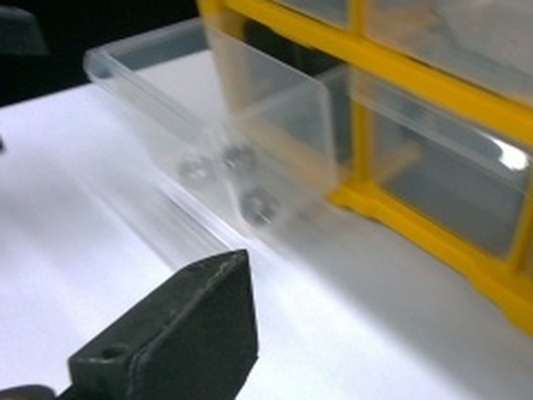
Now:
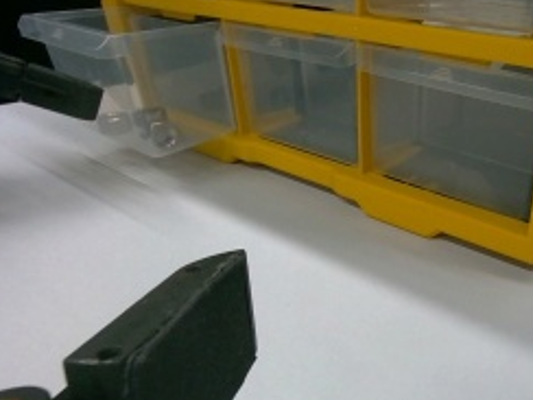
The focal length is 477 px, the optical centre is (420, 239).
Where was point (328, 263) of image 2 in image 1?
out of view
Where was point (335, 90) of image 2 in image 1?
[491, 181]
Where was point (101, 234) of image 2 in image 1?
hidden
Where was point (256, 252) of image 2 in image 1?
[393, 379]
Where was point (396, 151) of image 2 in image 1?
out of view
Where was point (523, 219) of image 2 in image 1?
out of view
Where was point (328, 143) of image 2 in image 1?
[468, 225]
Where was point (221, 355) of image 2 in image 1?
on the gripper
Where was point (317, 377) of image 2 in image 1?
out of view
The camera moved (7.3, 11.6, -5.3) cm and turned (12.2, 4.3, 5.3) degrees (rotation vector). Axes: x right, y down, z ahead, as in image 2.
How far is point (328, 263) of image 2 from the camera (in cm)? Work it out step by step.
Match in image 1: out of view, so can't triangulate
Depth ~ 26.8 cm
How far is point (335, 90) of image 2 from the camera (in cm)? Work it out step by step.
Match in image 1: (491, 181)
Lens distortion: small
Without the rotation = (491, 181) rotated by (-12.2, -4.3, -5.3) degrees = (454, 278)
Shift in y = 278 - 90 = 188 px
Pixels from centre = 278 - 239 = 39 px
Depth = (focal length * move down - pixels from centre * move ahead) / shift = (477 * 11.6 - 39 * (-5.3)) / 188 = (5533.2 - (-206.7)) / 188 = 5739.9 / 188 = 30.5 cm
